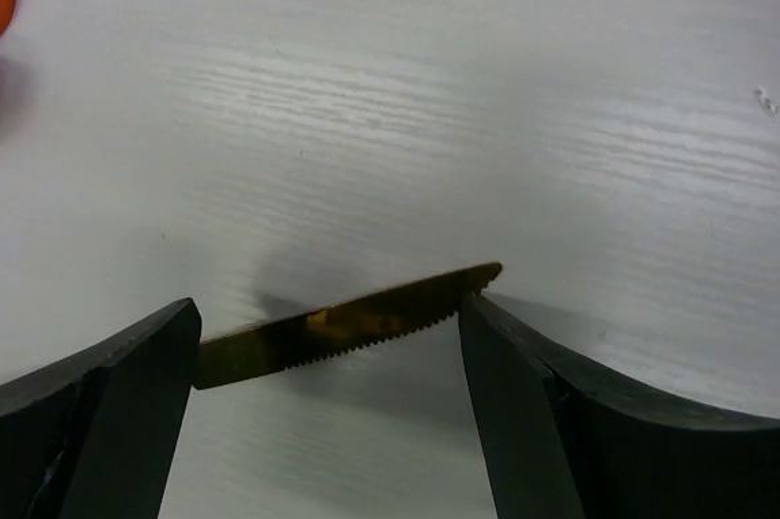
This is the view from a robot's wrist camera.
From the viewpoint of this photo, the gold serrated blade is 16 cm away.
